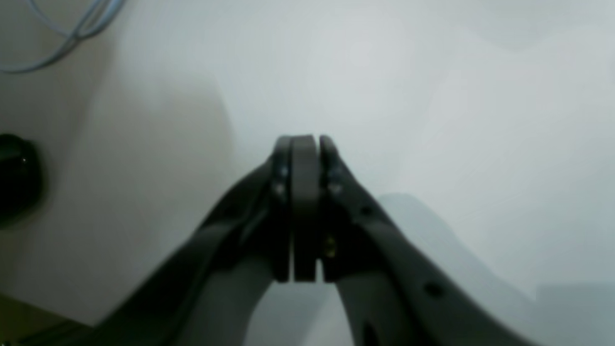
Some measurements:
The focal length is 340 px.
The spot at pixel (593,90) sits 13.3 cm from the camera.
Measured in 3D, the distance from the spot at pixel (330,338) to the spot at pixel (498,154) is 12.7 cm.
Looking through the camera, the spot at pixel (200,274) is about 6.4 cm away.
Going straight from the spot at pixel (503,257) to the spot at pixel (550,223) covers 2.3 cm.
